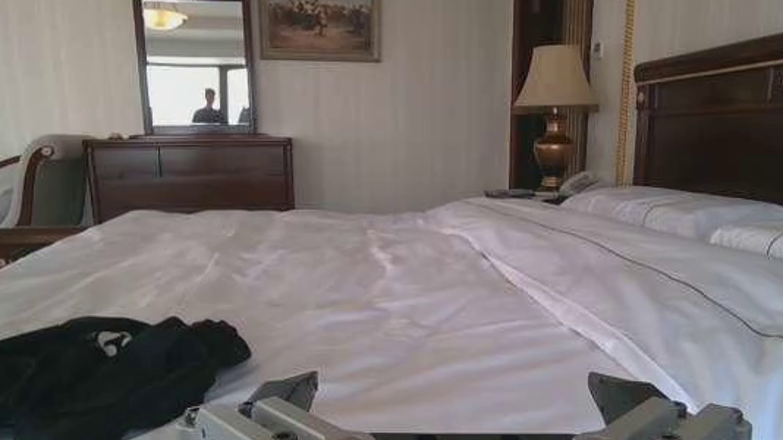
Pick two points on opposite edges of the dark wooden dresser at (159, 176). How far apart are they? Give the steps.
Physical size ≈ 110.7 cm
Endpoints: (88, 181), (292, 168)
Size in pixels = √((292 − 88)² + (181 − 168)²) = 204 px
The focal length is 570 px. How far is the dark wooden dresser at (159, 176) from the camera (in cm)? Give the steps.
Distance = focal length × physical size / size in pixels = 570 × 110.7 / 204 = 309.3 cm
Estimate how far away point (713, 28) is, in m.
2.006
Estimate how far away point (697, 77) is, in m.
2.058
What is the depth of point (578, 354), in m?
0.707
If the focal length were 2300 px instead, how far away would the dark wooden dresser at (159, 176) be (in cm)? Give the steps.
Distance = focal length × physical size / size in pixels = 2300 × 110.7 / 204 = 1248.1 cm
